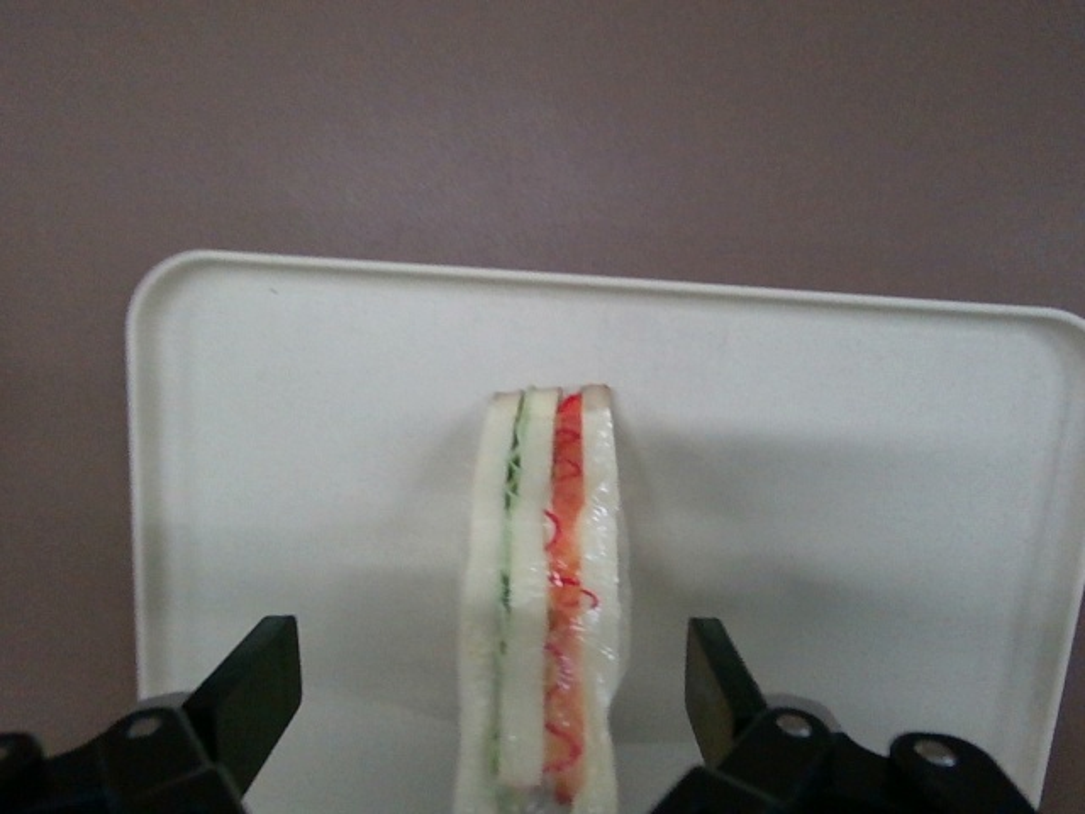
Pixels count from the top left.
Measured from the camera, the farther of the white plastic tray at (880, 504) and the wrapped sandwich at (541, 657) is the white plastic tray.
